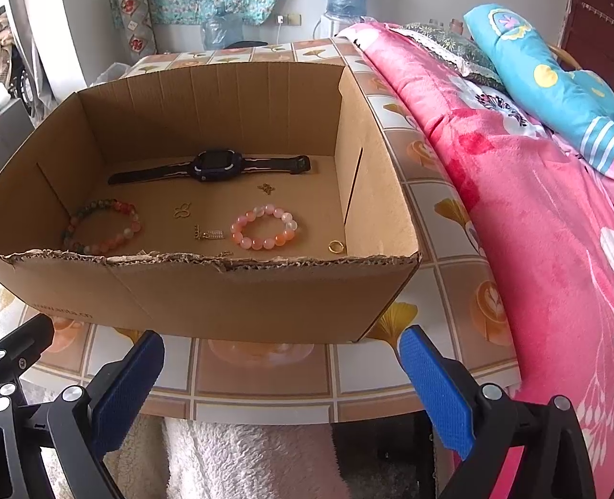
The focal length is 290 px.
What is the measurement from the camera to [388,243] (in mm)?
148

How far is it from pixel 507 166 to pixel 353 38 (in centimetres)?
57.0

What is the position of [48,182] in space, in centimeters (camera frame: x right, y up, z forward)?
(-25.4, 6.9, 20.4)

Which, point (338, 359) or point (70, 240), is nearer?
point (338, 359)

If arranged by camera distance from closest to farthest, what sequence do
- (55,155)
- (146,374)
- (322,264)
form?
(146,374)
(322,264)
(55,155)

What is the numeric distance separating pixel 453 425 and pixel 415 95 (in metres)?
0.48

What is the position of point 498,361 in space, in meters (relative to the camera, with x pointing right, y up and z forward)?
(0.159, -0.090, 0.192)

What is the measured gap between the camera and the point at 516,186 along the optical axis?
278 mm

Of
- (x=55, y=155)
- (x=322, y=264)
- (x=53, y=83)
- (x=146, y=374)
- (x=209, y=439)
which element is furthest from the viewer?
(x=53, y=83)

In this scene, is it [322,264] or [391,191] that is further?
[391,191]

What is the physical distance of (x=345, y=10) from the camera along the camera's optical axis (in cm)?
136.5

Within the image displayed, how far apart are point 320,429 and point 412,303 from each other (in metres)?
0.12

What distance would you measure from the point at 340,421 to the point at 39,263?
0.21m

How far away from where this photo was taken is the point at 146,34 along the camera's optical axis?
1.30m

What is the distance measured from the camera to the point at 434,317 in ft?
0.71

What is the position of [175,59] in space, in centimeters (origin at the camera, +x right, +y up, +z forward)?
(-31.5, 47.9, 57.0)

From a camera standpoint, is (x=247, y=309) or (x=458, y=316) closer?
(x=247, y=309)

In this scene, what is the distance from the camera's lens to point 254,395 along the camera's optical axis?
18.1 centimetres

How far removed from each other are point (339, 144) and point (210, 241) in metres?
0.17

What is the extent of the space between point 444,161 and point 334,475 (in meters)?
0.37

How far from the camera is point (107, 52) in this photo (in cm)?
122.9

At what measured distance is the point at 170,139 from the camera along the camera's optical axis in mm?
296

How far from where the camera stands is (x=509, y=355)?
0.638ft
